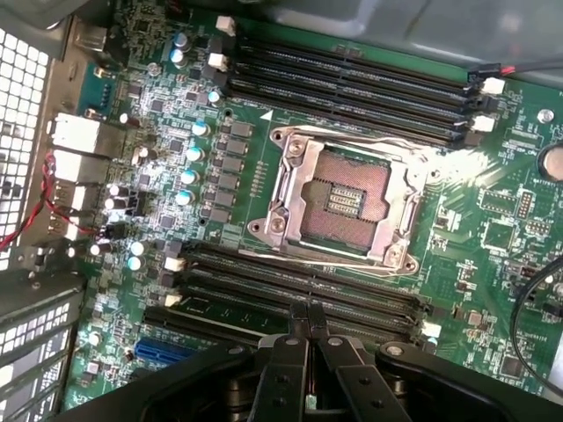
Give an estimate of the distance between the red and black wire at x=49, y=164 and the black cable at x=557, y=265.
Roughly 268 mm
